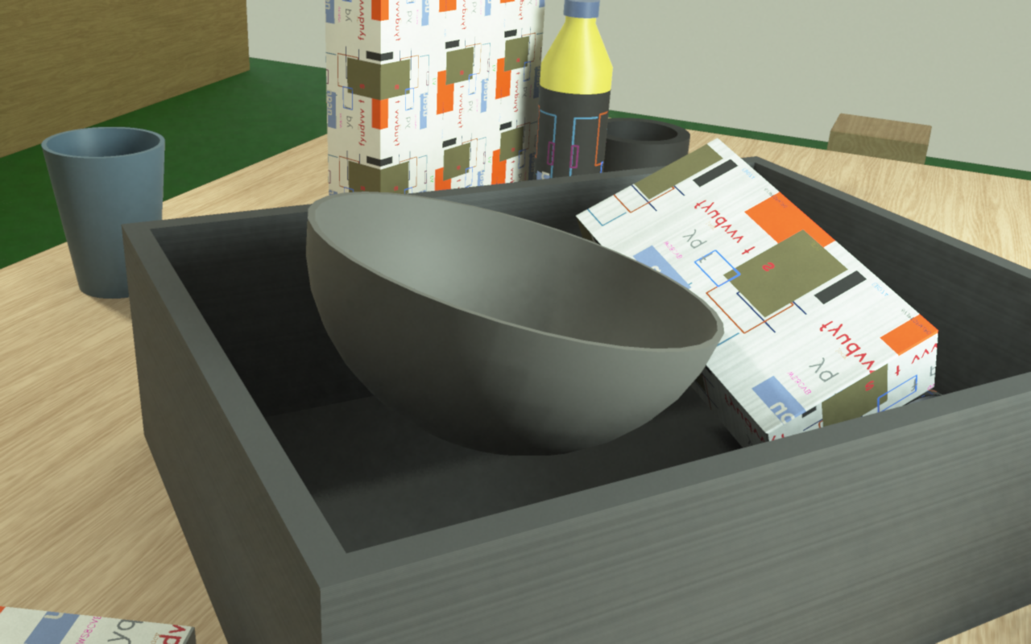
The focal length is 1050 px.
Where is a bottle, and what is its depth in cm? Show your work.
Location: (573, 97)
Endpoints: (540, 88), (610, 93)
Size in the image = √((610 - 540)² + (93 - 88)²) = 70 px
True size ≈ 6.0 cm
Depth = focal length × true size / size in the image = 1050 × 6.0 / 70 = 90.0 cm
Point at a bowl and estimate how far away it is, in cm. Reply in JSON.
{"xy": [491, 359], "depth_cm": 36.9}
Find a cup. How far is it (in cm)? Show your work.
Location: (104, 197)
Endpoints: (103, 127), (103, 298)
Size in the image = 298 - 127 = 171 px
True size ≈ 12.0 cm
Depth = focal length × true size / size in the image = 1050 × 12.0 / 171 = 73.7 cm
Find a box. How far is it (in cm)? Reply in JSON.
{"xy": [770, 299], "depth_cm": 49.2}
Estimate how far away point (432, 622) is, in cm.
30.2
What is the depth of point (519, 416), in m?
0.386
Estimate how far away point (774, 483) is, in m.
0.352
